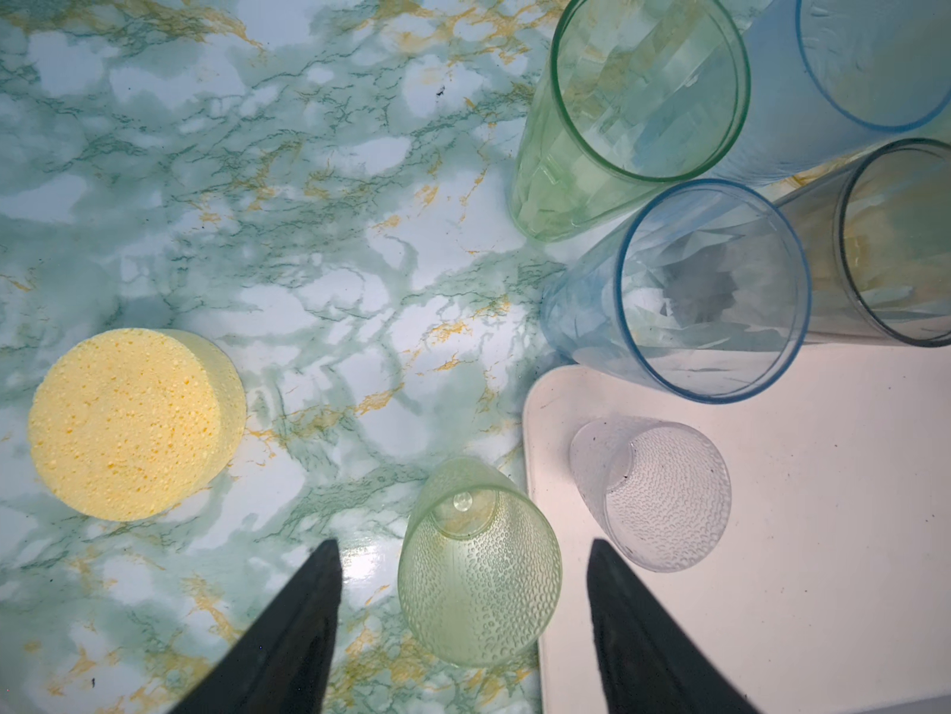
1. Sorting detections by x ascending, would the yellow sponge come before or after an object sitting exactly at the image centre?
Before.
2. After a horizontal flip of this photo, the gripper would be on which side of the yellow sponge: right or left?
Left.
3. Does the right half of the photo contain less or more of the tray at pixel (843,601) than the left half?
More.
